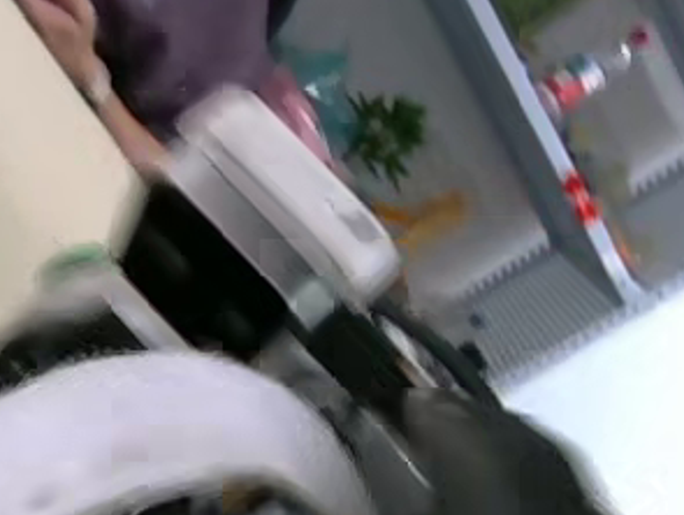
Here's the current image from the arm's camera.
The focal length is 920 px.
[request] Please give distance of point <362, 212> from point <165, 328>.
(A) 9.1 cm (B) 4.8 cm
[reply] (B)
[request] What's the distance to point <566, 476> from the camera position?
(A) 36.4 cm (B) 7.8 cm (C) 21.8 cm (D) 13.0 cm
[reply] (B)
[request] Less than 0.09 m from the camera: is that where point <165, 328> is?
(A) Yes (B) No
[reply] (B)
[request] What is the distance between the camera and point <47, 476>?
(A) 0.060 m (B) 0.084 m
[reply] (A)
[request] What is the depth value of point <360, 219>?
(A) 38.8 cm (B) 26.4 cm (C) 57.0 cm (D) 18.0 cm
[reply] (D)
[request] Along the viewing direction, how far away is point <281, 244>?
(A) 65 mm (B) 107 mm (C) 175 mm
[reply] (C)
